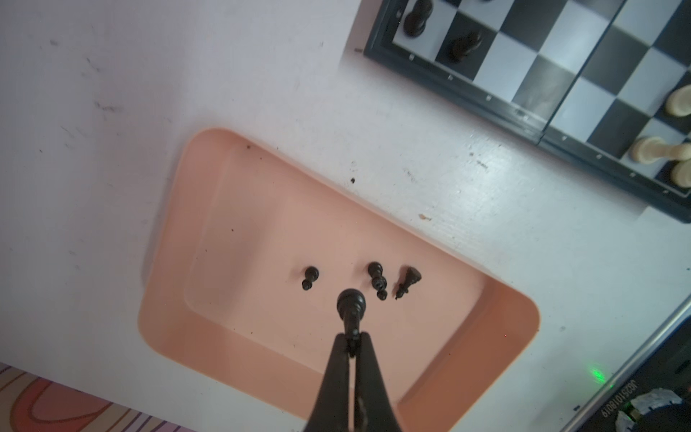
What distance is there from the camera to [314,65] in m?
0.171

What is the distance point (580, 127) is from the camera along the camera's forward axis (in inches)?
6.09

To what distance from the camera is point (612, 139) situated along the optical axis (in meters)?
0.156

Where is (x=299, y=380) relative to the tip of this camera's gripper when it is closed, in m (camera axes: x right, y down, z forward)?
(-0.046, 0.101, 0.139)

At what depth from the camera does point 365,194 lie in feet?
0.640

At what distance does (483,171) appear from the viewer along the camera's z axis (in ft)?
0.608

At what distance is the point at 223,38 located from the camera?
17.0 cm

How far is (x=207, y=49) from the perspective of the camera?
0.566ft

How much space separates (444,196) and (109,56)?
269mm

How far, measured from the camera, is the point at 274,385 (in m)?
0.220

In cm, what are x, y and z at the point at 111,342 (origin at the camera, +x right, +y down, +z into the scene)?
(-24.9, 12.8, 25.4)

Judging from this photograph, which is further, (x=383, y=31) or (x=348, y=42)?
(x=348, y=42)

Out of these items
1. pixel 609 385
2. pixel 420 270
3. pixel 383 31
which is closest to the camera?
pixel 383 31

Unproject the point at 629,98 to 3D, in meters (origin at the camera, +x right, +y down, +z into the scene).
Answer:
(0.174, -0.066, 0.149)

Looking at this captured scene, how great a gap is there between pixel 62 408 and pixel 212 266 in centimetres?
29.3

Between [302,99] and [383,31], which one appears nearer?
[383,31]

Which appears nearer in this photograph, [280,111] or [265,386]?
[280,111]

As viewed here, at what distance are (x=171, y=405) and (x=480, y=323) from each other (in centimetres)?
34.5

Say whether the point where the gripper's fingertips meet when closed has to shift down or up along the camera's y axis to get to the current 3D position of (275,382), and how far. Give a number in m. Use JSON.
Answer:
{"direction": "down", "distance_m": 0.095}

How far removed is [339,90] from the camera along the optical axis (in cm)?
17.5

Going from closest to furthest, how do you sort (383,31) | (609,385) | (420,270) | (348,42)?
(383,31) → (348,42) → (420,270) → (609,385)

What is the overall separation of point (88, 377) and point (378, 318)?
0.333 metres

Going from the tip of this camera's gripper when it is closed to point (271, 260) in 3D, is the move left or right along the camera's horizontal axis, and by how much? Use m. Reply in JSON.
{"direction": "left", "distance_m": 0.066}

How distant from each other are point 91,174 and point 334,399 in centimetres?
26.6

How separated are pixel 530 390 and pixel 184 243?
0.352 meters

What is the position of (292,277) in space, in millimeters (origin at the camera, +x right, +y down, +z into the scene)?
(-50, 54, 217)

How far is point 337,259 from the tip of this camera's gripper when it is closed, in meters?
0.116
